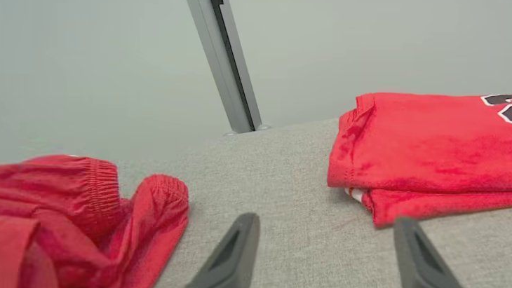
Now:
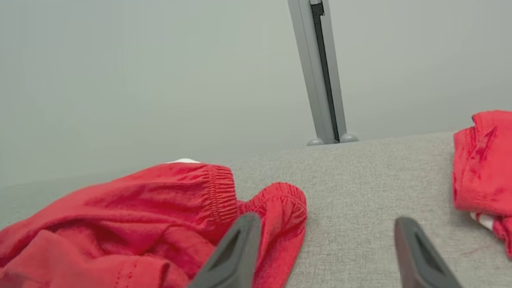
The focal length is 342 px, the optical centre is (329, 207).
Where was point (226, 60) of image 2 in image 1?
[125, 54]
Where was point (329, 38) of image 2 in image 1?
[232, 28]
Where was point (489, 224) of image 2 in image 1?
[359, 197]
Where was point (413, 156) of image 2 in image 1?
[306, 141]
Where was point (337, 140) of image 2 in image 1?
[254, 133]
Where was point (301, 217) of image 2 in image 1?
[181, 207]
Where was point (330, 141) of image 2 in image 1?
[247, 134]
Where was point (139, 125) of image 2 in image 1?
[35, 129]
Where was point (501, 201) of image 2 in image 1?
[367, 175]
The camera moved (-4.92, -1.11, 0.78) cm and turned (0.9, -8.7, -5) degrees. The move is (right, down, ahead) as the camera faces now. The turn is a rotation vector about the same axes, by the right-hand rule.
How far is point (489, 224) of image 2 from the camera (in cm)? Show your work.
In image 1: (359, 197)
Lens distortion: small
Corrected for the turn = (359, 197) rotated by (-0.9, 8.7, 5) degrees = (413, 207)
Disparity in x = 413 - 489 = -76 px
Pixels from centre = 413 - 329 = 84 px
Depth = (focal length * move right - pixels from centre * move ahead) / disparity = (342 * (-4.92) - 84 * 0.78) / (-76) = (-1682.64 - 65.52) / (-76) = -1748.16 / (-76) = 23.0 cm
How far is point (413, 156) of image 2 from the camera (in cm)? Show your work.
In image 1: (306, 141)
Lens distortion: small
Corrected for the turn = (306, 141) rotated by (-0.9, 8.7, 5) degrees = (364, 147)
Disparity in x = 364 - 413 = -49 px
Pixels from centre = 364 - 329 = 35 px
Depth = (focal length * move right - pixels from centre * move ahead) / disparity = (342 * (-4.92) - 35 * 0.78) / (-49) = (-1682.64 - 27.3) / (-49) = -1709.94 / (-49) = 34.9 cm
